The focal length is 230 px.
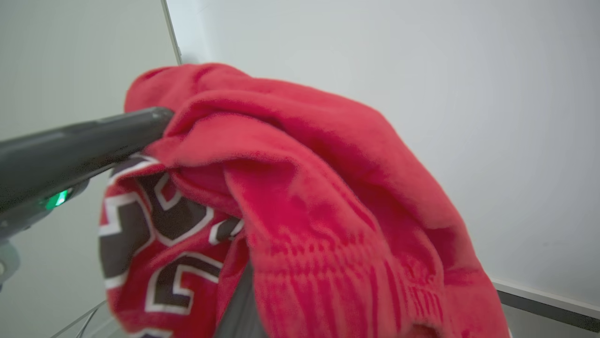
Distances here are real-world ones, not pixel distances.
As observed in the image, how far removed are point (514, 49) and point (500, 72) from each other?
0.041m

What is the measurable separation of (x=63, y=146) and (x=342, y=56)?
2.034ft

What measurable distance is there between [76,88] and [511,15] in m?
0.817

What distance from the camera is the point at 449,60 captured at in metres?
0.446

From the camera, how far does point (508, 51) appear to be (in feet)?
1.266

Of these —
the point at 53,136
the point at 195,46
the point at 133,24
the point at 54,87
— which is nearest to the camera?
the point at 53,136

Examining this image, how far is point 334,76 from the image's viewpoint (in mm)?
603

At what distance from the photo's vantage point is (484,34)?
0.396 metres

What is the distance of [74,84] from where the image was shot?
0.435 metres

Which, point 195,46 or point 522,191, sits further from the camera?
point 195,46

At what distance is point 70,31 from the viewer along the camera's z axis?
0.411 meters

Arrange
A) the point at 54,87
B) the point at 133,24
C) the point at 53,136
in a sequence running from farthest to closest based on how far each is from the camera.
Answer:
1. the point at 133,24
2. the point at 54,87
3. the point at 53,136

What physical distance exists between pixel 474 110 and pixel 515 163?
137mm

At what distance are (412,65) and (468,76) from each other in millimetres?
112

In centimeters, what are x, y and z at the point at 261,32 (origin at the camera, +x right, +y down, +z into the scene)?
(-10.6, -46.3, 67.6)

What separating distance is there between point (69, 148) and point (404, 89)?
1.927 feet

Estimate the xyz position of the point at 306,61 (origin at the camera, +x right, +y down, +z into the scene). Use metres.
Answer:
(0.026, -0.349, 0.634)

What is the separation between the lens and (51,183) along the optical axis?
0.068m

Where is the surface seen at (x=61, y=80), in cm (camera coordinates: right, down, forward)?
(-44.7, -20.4, 41.2)

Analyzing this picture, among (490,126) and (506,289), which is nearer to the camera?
(490,126)

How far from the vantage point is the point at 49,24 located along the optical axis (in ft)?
1.228

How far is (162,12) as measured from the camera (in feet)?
1.689
